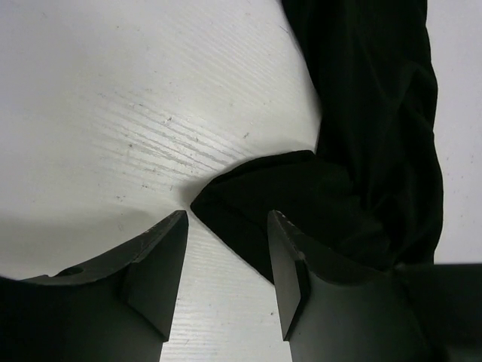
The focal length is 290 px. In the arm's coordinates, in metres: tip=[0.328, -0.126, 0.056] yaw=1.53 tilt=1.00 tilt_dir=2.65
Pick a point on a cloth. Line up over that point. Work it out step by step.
Cloth: at (365, 195)
Where the gripper would land: (192, 210)
Offset right in the picture ≈ 0.152 m
Offset up in the picture ≈ 0.005 m
Picture right, in the arm's axes = (cos(yaw), sin(yaw)) = (cos(1.53), sin(1.53)) = (0.041, 0.999)
Picture up, in the arm's axes = (-sin(yaw), cos(yaw)) = (-0.999, 0.041)
Move = offset right × picture right + offset up × picture up = 0.152 × (0.041, 0.999) + 0.005 × (-0.999, 0.041) = (0.001, 0.152) m
Target = tip + move = (0.328, -0.126) + (0.001, 0.152) = (0.329, 0.026) m
Length of the move = √(0.001² + 0.152²) = 0.152 m
Lined up to begin with (within 0.02 m)? 0.152 ≥ 0.02, so no
